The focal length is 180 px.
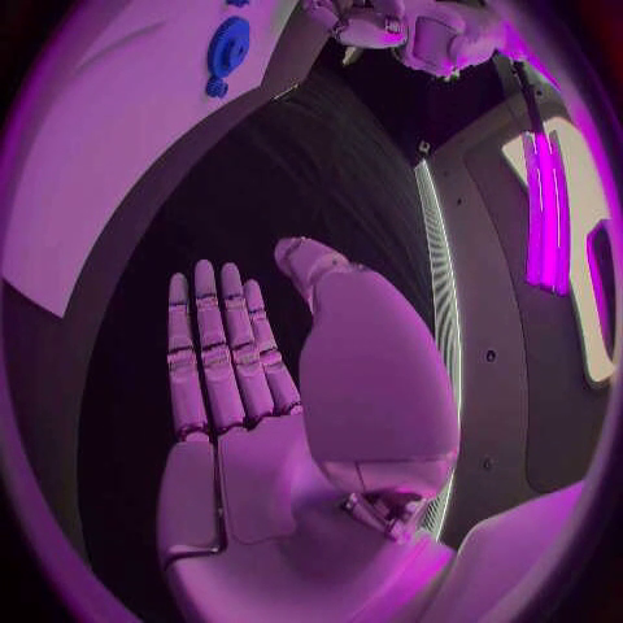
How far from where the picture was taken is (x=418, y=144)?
6.160ft

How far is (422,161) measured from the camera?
2011 millimetres
